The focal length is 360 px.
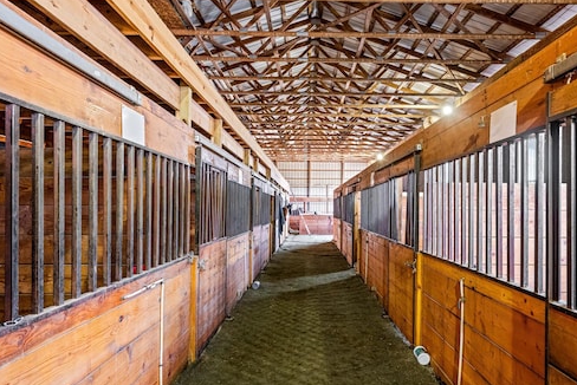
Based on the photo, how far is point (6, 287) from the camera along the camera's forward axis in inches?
49.4

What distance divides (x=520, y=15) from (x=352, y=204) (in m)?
4.70

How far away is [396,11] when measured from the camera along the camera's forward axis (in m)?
6.55

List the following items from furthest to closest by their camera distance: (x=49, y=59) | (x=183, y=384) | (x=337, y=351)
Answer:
(x=337, y=351) → (x=183, y=384) → (x=49, y=59)

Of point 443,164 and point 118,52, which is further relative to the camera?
point 443,164

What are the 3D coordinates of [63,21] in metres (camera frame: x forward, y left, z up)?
(1.52, 0.89, 0.68)

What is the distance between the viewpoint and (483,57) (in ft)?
22.8

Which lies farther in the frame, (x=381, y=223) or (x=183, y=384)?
(x=381, y=223)

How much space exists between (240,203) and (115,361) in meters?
3.77

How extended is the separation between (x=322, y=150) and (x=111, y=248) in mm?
17156

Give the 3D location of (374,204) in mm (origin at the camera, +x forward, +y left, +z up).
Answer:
(5761, -1404, -210)

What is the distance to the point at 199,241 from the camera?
3.25 metres

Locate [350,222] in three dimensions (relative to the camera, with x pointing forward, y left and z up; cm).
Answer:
(887, -157, -77)

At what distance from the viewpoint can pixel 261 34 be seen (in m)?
5.79

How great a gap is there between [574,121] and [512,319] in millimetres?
1003

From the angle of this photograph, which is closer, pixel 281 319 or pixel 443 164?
pixel 443 164

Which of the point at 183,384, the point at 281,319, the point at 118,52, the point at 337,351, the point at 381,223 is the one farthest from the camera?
the point at 381,223

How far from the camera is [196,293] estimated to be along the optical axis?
3.16 meters

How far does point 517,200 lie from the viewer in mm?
2383

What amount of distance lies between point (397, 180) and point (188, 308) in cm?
274

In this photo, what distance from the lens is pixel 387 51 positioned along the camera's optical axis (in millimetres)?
6943

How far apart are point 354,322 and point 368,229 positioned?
2.30 m

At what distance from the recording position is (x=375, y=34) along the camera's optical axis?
5536 mm
